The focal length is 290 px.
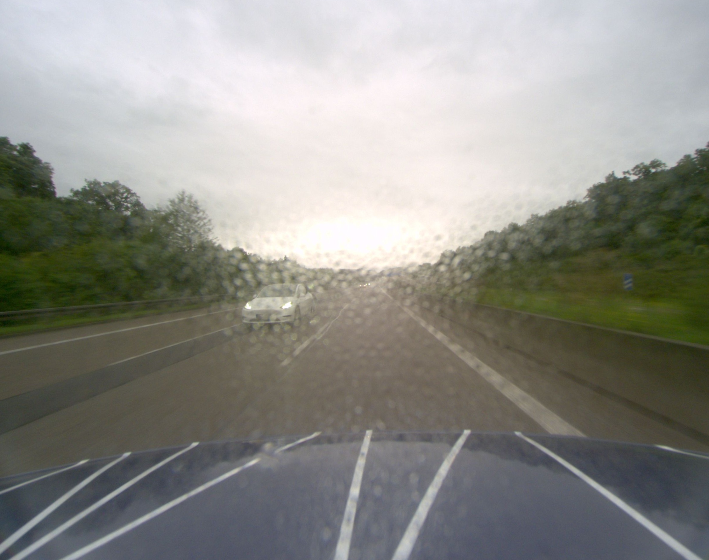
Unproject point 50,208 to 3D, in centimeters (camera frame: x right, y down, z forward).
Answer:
(-3292, -763, 3358)

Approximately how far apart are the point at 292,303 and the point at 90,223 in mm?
40780

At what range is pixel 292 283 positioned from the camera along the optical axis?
189 feet

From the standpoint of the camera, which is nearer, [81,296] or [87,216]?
[81,296]

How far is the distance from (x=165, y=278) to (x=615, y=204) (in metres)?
66.1

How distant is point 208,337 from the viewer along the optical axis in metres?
9.74

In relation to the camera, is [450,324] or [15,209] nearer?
[450,324]

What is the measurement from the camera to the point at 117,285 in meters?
18.7

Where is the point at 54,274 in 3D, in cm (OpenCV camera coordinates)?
(-1590, -25, 1639)

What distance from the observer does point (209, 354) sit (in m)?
7.37

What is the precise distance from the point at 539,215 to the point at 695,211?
4577 centimetres

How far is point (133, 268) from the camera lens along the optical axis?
21596 millimetres

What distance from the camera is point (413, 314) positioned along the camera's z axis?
14.5 meters

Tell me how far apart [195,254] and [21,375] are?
21.9 metres

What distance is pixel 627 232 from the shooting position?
1760 inches

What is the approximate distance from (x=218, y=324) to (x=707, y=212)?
160ft

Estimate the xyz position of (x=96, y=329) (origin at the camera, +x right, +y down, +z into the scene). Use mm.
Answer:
(-10512, 2064, 12442)

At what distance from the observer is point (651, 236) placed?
3460cm

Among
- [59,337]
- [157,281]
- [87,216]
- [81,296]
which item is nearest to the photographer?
[59,337]

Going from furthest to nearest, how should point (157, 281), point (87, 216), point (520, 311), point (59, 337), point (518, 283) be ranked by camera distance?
1. point (518, 283)
2. point (87, 216)
3. point (157, 281)
4. point (59, 337)
5. point (520, 311)

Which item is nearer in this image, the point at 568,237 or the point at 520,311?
the point at 520,311

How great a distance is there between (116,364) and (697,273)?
38.1m

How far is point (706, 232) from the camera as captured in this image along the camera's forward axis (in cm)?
2973
